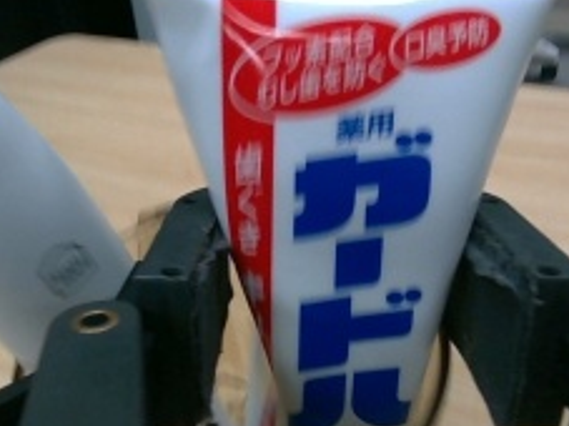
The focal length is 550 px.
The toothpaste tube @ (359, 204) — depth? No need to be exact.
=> 3 inches
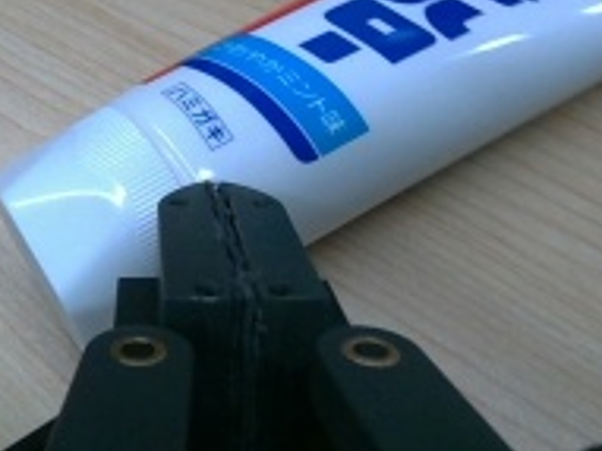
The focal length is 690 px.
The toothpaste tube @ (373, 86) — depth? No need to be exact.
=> 5 inches
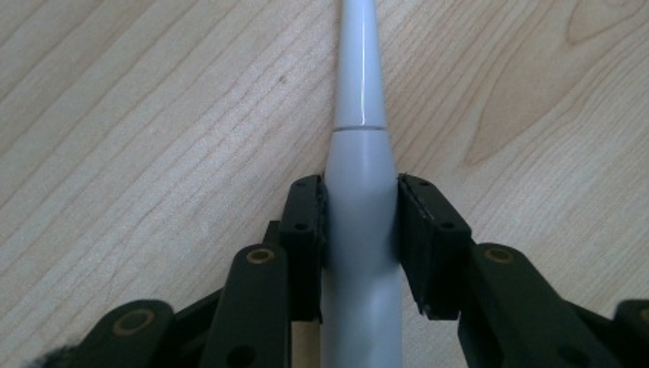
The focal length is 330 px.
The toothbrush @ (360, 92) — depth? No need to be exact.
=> 3 inches
